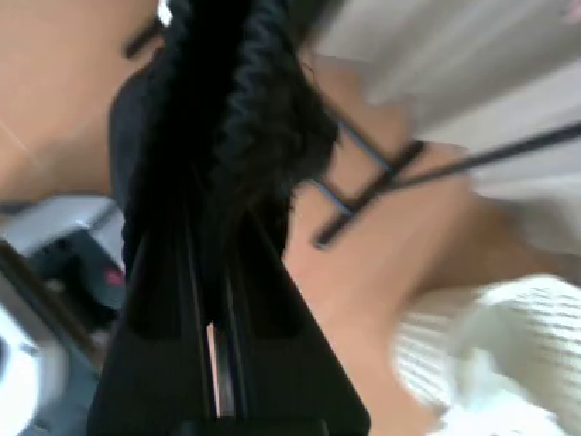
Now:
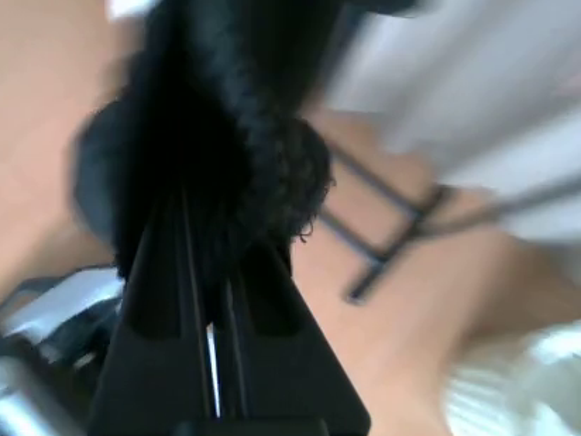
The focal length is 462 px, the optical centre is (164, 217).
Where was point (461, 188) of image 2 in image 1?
[435, 143]
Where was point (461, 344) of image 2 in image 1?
[416, 291]
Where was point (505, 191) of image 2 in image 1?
[475, 147]
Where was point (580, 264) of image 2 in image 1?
[533, 224]
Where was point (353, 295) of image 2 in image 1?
[321, 241]
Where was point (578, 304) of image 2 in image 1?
[525, 261]
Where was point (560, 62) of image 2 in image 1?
[551, 19]
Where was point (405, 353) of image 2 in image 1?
[363, 297]
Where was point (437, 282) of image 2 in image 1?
[401, 233]
